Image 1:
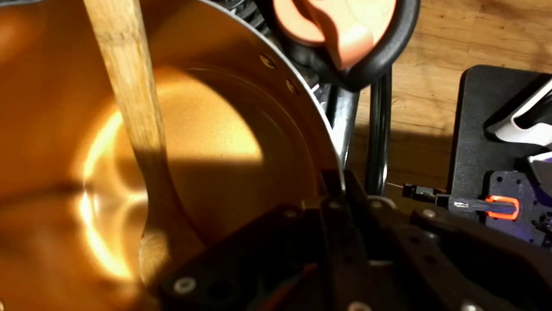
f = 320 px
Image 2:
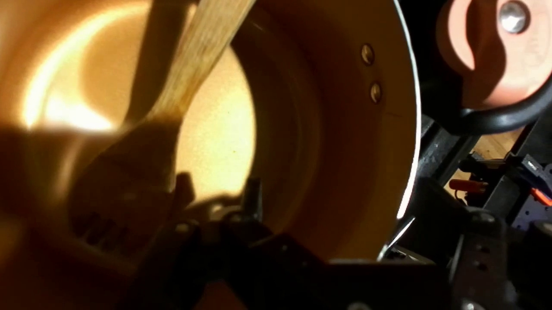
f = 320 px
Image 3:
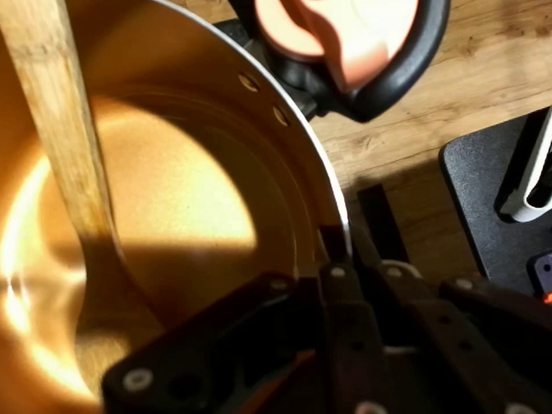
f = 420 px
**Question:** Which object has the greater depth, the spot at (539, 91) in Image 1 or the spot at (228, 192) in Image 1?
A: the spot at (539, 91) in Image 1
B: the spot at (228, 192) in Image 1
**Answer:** A

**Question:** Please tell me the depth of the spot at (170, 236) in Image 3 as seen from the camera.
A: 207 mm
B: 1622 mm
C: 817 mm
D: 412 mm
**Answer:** A

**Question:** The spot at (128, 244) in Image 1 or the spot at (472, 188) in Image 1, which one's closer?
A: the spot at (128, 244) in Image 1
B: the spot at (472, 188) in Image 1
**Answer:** A

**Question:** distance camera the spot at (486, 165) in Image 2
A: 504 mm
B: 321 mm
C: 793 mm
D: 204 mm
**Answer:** A

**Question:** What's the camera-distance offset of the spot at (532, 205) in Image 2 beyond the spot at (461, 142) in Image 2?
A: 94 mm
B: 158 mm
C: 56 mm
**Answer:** B

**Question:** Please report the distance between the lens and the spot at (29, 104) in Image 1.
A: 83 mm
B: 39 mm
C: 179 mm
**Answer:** C

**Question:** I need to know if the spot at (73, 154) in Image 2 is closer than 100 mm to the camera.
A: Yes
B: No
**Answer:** B

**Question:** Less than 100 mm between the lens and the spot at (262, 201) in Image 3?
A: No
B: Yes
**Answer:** A

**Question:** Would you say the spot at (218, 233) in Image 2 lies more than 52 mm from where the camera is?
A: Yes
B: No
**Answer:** A

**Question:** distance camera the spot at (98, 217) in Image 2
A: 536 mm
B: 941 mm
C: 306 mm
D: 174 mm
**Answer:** D

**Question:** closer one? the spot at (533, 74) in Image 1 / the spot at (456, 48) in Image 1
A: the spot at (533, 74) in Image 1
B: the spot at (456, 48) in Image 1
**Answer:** A

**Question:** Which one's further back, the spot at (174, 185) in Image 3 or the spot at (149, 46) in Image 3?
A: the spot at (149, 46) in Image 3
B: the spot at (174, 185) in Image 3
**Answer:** B

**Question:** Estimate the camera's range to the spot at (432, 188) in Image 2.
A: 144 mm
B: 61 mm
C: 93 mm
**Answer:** A

